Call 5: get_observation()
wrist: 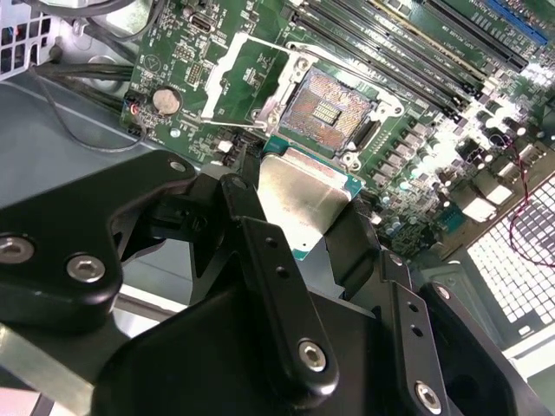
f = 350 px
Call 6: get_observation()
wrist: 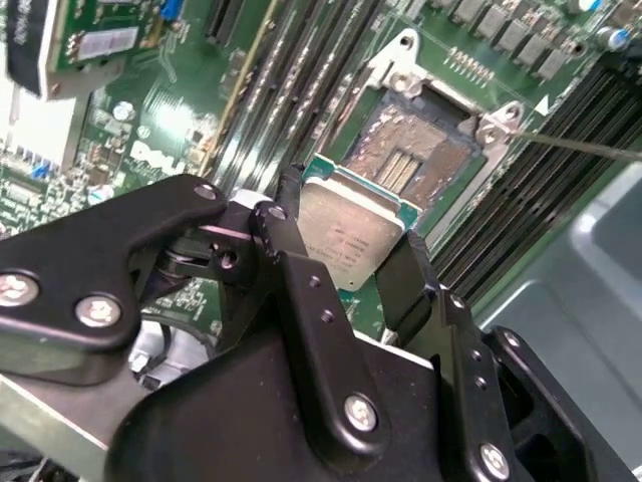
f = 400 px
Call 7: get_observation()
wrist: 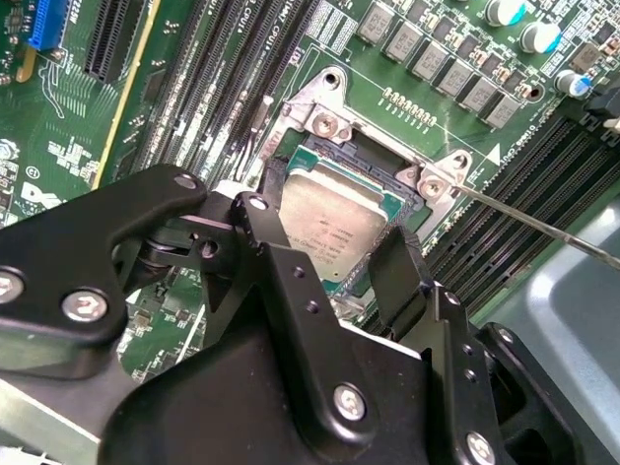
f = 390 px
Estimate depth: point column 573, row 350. 145 mm or so.
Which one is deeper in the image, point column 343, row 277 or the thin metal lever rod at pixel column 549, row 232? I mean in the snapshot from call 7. Point column 343, row 277 is the farther one.
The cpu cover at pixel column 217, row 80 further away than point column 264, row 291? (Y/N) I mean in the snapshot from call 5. Y
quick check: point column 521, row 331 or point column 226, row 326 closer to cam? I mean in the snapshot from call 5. point column 226, row 326
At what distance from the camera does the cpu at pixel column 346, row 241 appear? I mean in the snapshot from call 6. It's roughly 153 mm from the lens.
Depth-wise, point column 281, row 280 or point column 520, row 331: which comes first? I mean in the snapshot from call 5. Looks like point column 281, row 280.
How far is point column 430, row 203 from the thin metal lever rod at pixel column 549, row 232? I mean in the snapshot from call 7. ~52 mm
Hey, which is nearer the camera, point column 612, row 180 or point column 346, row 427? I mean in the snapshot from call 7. Closer: point column 346, row 427
